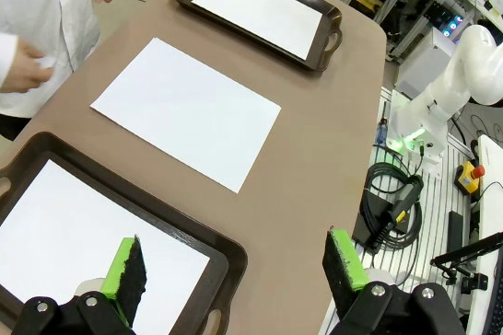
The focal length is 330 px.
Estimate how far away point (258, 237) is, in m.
0.520
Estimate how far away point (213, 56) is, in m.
0.680
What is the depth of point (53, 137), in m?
0.488
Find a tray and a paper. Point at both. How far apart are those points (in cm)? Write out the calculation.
Tray: at (217, 284), depth ≈ 46.6 cm
Paper: at (170, 99), depth ≈ 60.5 cm
Gap in the image plane ≈ 30.2 cm
Depth gap = 60.5 − 46.6 = 13.9 cm
Distance = √(gap in the image plane² + depth gap²) = √(30.2² + 13.9²) = 33.2 cm
